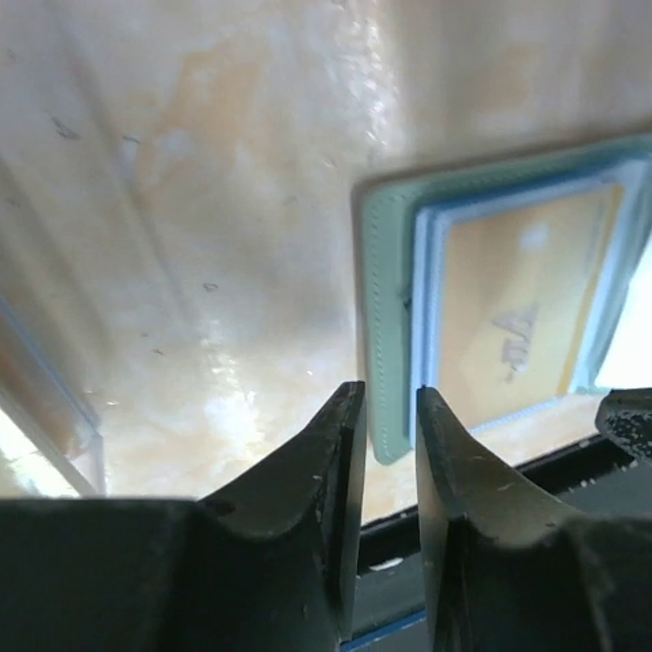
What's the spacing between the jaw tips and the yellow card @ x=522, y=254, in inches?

Distance is 2.3 inches.

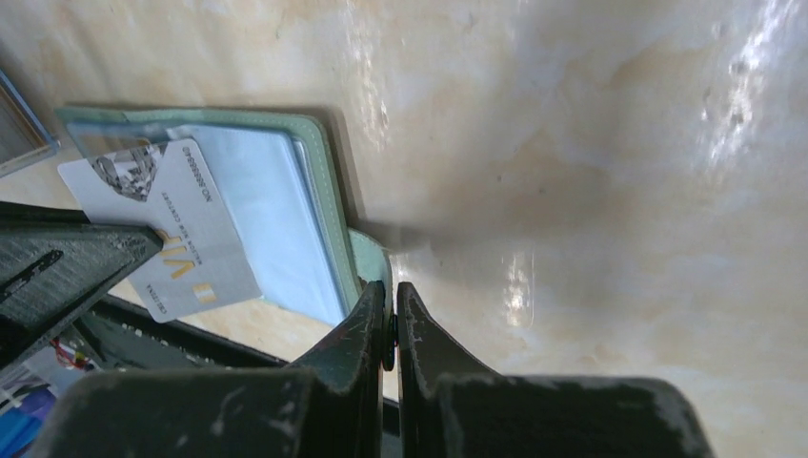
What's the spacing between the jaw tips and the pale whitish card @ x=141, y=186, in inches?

Distance is 4.5 inches.

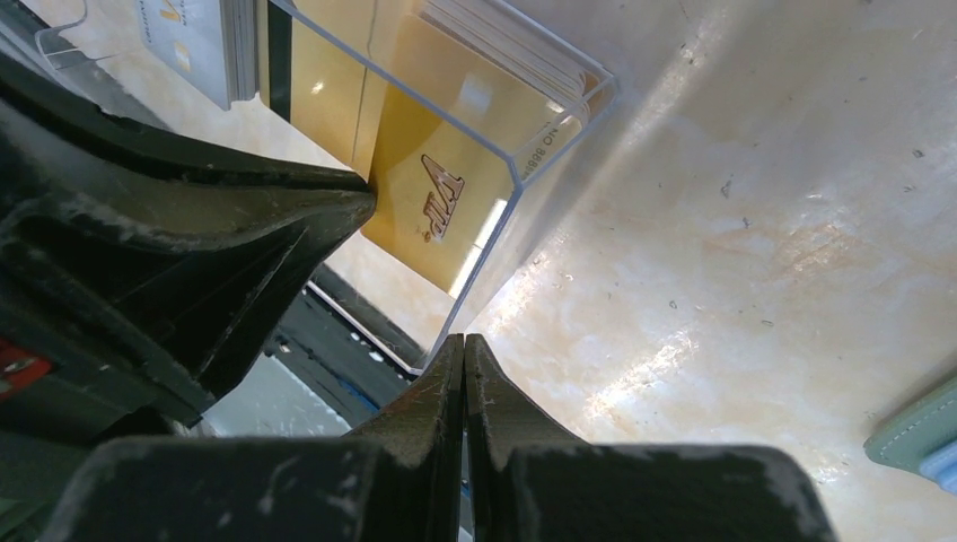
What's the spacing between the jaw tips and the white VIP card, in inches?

Distance is 6.6 inches.

